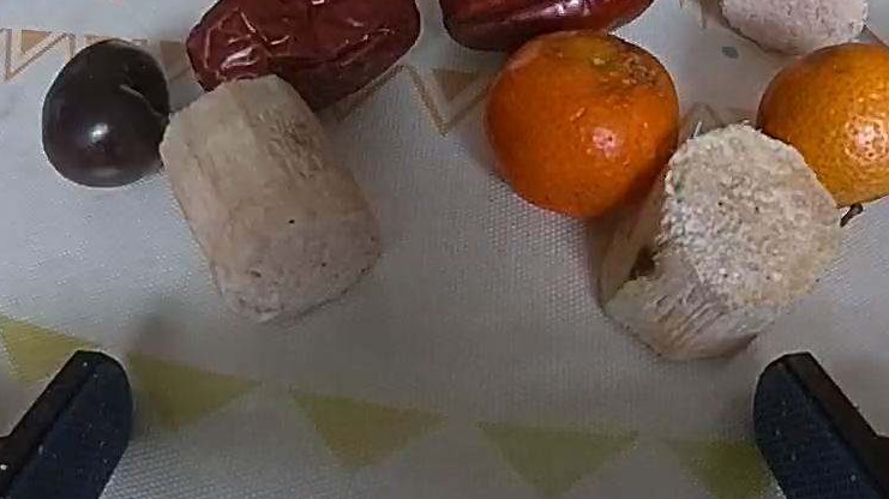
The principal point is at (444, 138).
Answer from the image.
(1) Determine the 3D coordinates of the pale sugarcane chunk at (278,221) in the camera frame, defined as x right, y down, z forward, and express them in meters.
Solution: (-0.023, 0.011, 0.101)
